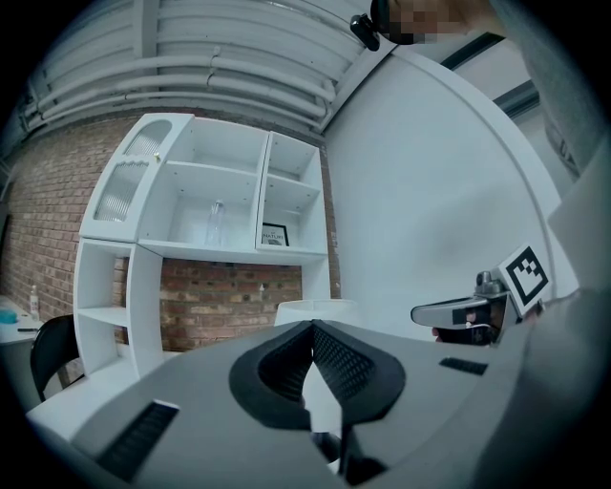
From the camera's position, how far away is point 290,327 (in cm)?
9.5

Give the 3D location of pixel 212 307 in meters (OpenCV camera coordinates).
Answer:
(-0.460, 0.297, 0.594)

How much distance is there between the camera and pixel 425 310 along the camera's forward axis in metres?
0.141

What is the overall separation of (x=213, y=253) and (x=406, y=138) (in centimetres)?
105.5

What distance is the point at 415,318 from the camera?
5.98 inches

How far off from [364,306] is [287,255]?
22.35 inches

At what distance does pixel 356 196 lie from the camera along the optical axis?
0.903 m

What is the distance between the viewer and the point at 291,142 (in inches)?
26.96

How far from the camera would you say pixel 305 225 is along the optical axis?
77.6 cm

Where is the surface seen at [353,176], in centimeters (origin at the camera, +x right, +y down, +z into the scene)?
(32.8, -49.3, 93.5)

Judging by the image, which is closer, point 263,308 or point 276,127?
point 263,308

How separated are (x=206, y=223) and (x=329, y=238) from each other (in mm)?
771

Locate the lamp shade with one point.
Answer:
(308, 310)

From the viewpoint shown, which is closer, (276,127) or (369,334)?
(369,334)

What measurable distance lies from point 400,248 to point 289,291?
0.624 m

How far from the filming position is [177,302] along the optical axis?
51.8 cm

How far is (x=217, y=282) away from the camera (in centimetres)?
63.5

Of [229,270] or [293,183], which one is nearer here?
[293,183]
